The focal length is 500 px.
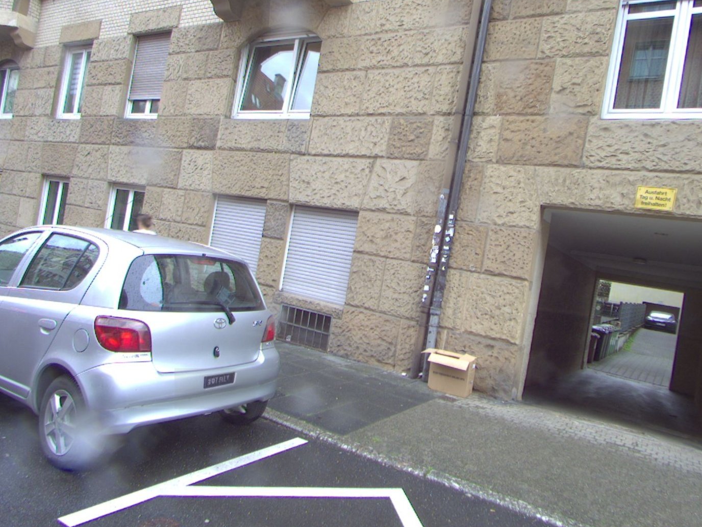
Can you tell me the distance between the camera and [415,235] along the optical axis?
699 cm

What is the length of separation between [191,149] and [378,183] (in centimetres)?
439

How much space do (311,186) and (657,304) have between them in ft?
120

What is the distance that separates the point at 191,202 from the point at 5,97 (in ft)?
30.5

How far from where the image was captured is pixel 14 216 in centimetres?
1367

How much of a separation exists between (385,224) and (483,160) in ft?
5.37

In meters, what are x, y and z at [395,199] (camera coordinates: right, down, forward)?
(0.64, -0.88, 7.20)

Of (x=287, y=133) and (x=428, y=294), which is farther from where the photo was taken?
(x=287, y=133)

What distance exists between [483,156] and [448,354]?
2.53 metres

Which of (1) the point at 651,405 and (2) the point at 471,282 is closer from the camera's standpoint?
(2) the point at 471,282

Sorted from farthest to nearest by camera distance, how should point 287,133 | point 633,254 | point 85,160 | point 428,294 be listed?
point 85,160
point 633,254
point 287,133
point 428,294

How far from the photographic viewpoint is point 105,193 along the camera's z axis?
450 inches

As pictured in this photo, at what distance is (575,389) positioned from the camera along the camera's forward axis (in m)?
9.94

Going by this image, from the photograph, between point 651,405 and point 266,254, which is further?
point 651,405

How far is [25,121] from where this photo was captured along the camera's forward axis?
1377 cm

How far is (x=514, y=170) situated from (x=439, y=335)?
7.47ft

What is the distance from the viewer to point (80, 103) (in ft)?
42.1

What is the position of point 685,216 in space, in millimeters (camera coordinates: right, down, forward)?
(3588, -485, 5165)

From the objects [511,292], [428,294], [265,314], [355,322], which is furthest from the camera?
[355,322]

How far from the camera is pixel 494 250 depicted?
6288 millimetres

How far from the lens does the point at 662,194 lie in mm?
5281

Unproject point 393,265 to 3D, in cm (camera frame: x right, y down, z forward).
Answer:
(61, 2, 714)

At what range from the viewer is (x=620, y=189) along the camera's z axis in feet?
18.3
